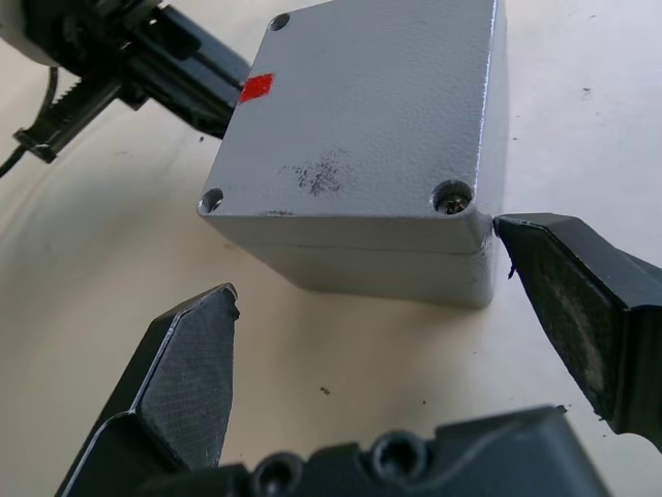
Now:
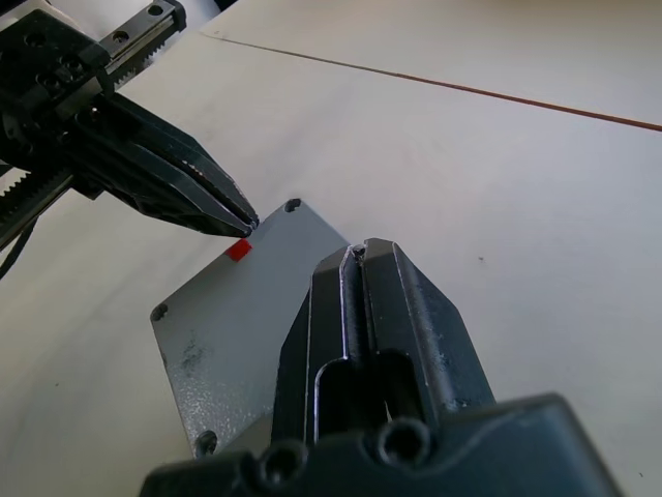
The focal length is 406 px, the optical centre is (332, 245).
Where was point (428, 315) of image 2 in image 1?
on the gripper
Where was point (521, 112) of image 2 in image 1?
out of view
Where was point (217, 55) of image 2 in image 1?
out of view
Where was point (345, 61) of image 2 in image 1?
out of view
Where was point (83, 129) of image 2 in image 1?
moved
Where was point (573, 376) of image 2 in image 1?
out of view
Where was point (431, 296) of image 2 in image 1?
on the gripper
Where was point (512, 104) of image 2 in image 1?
out of view
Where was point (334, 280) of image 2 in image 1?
on the gripper
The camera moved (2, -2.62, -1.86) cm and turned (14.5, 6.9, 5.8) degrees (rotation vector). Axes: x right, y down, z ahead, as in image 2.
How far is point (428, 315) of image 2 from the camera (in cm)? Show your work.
In image 1: it moves with the camera, so can't triangulate
Depth ≈ 6.6 cm
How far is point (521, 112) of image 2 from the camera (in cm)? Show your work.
In image 1: out of view, so can't triangulate
Depth ≈ 23.6 cm
